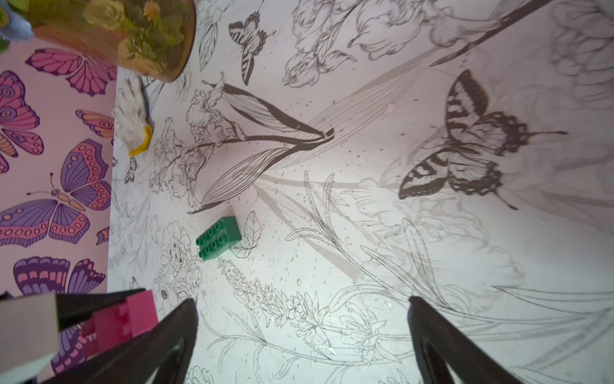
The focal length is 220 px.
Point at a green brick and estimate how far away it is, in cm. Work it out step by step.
Position in the image: (216, 240)
Edge pixels: (198, 253), (237, 224)
Apparent size = √((237 - 198)² + (253 - 224)²) = 49 px
Real size ≈ 6.5 cm
Depth = focal length × real size / apparent size = 220 × 6.5 / 49 = 29.2 cm
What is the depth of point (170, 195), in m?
0.384
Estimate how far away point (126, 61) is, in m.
0.341
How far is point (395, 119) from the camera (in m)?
0.172
